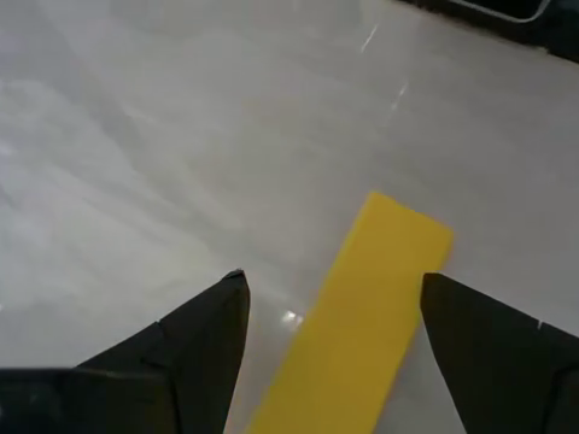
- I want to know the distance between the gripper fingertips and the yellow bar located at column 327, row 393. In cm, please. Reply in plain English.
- Right now, the yellow bar located at column 327, row 393 is 3.4 cm from the gripper tips.
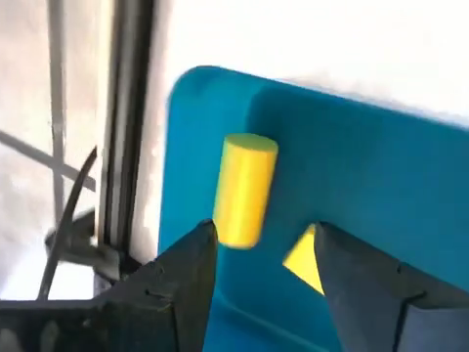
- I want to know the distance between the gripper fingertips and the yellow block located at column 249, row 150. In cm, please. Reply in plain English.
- Right now, the yellow block located at column 249, row 150 is 7.1 cm from the gripper tips.
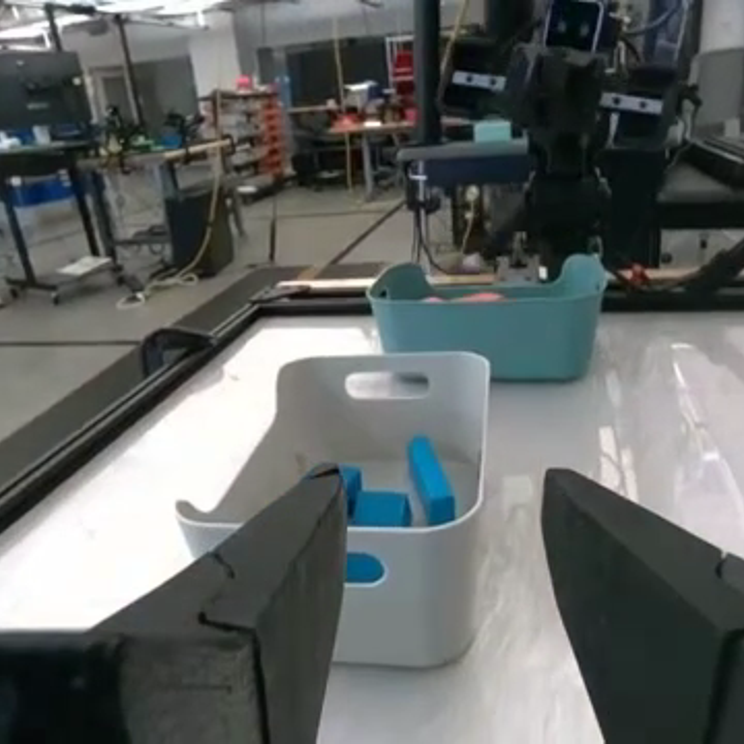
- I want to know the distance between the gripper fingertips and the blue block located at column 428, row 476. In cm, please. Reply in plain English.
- Right now, the blue block located at column 428, row 476 is 28.8 cm from the gripper tips.
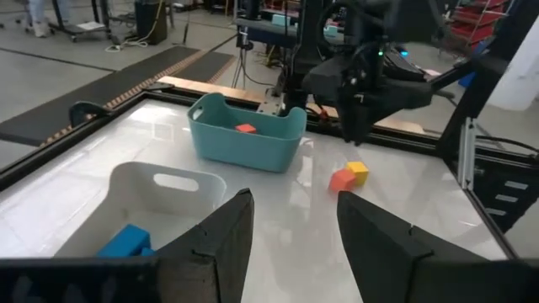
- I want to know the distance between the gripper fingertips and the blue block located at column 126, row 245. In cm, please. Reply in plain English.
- Right now, the blue block located at column 126, row 245 is 26.9 cm from the gripper tips.
